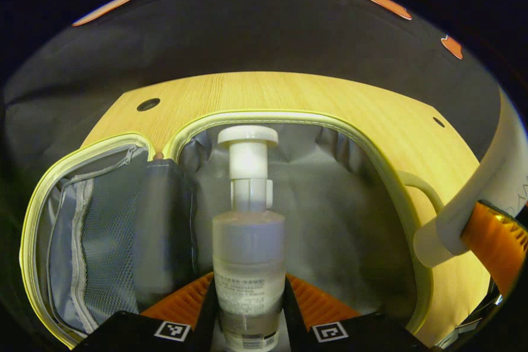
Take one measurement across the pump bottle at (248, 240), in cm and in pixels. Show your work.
True size ≈ 4.1 cm
Opposite edges: (213, 241), (285, 240)
Apparent size = √((285 - 213)² + (241 - 240)²) = 72 px
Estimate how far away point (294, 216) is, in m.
0.195
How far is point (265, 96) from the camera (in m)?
0.352
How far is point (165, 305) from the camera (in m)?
0.086
